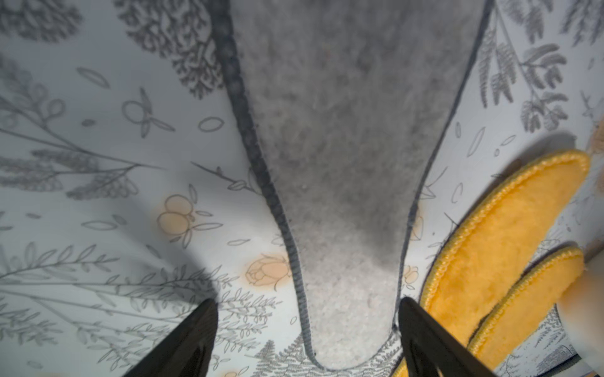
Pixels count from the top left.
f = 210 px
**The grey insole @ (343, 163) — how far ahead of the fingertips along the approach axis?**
9 millimetres.

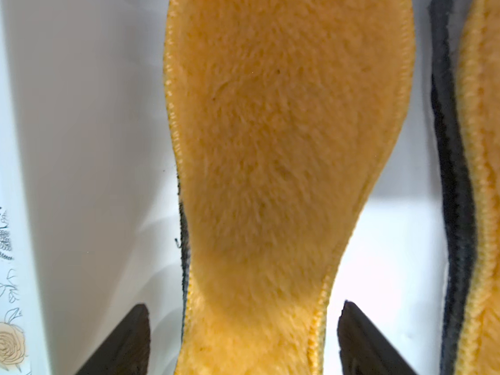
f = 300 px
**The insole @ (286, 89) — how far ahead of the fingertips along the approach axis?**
28 millimetres.

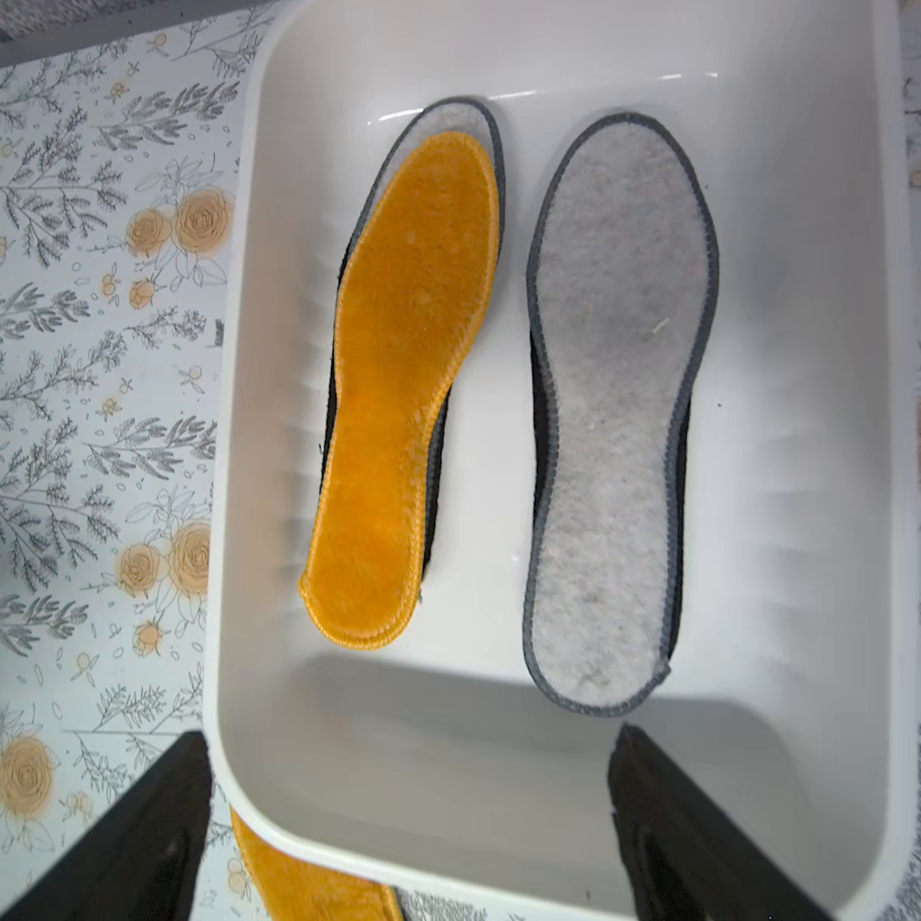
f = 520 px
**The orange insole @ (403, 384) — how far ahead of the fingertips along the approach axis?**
170 millimetres.

